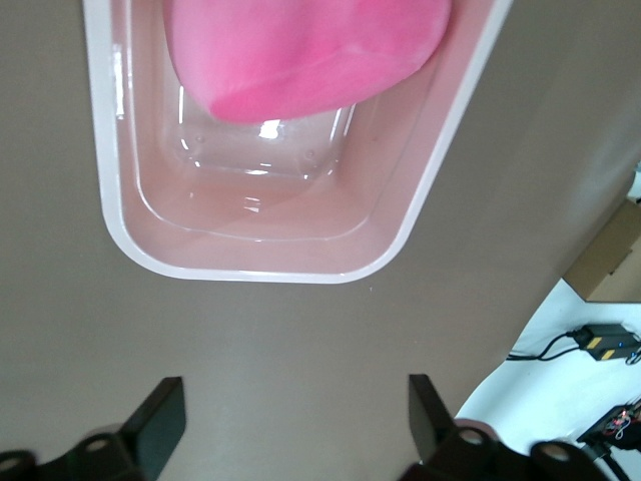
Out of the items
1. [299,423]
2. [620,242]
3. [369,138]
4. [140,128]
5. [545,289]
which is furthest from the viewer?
[299,423]

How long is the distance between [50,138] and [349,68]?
28.6 centimetres

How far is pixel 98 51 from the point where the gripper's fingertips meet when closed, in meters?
0.19

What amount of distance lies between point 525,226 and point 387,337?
0.28m

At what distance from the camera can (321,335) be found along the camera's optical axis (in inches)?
24.00

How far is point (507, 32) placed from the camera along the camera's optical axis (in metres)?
0.40

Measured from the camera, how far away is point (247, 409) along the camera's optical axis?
0.68 meters

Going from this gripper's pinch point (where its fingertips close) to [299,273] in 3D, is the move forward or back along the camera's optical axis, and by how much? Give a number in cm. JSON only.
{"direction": "forward", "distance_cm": 16.5}

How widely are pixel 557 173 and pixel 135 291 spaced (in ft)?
1.90

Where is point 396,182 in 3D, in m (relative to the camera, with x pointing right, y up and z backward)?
(0.063, 0.051, -0.336)

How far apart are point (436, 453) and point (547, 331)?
0.84m

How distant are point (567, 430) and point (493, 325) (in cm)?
80.1

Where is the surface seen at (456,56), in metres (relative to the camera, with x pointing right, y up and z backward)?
(0.090, 0.125, -0.259)

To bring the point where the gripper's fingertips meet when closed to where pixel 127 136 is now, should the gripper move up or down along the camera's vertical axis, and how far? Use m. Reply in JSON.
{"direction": "up", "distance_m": 0.128}

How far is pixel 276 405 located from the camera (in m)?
0.69

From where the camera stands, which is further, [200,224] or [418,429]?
[200,224]

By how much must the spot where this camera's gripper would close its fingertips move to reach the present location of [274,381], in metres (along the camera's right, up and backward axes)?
(-0.070, -0.174, -0.487)

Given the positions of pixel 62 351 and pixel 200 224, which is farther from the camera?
pixel 62 351

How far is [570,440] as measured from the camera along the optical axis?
1303 mm

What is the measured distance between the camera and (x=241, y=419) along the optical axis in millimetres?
696

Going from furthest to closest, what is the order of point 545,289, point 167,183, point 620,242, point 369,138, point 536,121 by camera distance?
1. point 545,289
2. point 620,242
3. point 536,121
4. point 369,138
5. point 167,183

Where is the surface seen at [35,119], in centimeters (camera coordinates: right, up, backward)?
(-25.9, 11.0, -34.5)

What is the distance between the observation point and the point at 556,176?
1.741 feet

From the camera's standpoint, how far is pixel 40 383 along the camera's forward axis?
0.53 meters

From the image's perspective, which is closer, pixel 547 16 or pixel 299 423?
pixel 547 16

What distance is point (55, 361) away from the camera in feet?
1.69

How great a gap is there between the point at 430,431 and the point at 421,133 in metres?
0.24
